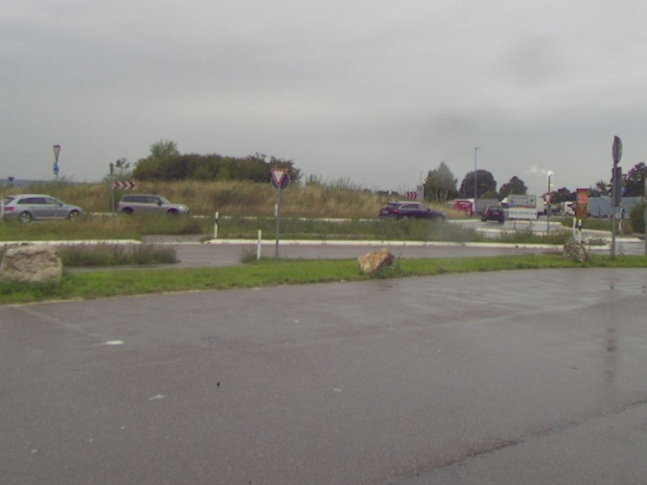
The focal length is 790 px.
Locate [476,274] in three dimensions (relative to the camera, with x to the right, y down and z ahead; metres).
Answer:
(2.70, 0.55, 14.20)

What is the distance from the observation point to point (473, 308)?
33.2 ft

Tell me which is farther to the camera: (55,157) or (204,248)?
(55,157)

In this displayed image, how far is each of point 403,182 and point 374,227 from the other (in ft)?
76.1

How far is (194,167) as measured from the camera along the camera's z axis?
219 ft

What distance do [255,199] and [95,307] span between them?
146ft

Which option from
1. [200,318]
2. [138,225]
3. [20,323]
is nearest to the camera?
[20,323]

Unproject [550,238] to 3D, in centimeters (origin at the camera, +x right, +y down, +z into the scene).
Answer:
(1031, -20, 3665)

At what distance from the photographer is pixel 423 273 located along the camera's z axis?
1423 cm

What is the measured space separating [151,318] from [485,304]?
14.4 ft

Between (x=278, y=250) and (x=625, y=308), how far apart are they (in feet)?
60.7

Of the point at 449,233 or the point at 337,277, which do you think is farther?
the point at 449,233

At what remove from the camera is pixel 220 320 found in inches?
337

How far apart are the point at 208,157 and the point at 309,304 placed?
5960cm

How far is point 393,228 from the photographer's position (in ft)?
130

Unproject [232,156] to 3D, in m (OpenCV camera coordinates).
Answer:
(-8.18, -7.47, 70.01)

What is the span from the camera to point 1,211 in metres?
35.9

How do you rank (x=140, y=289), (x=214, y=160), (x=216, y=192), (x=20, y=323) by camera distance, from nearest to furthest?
(x=20, y=323)
(x=140, y=289)
(x=216, y=192)
(x=214, y=160)

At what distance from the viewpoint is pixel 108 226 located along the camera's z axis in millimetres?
34183

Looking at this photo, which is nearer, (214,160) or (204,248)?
(204,248)

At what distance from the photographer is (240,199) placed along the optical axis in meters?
53.4

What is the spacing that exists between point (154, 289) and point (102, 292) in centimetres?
78

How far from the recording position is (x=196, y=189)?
57359 mm
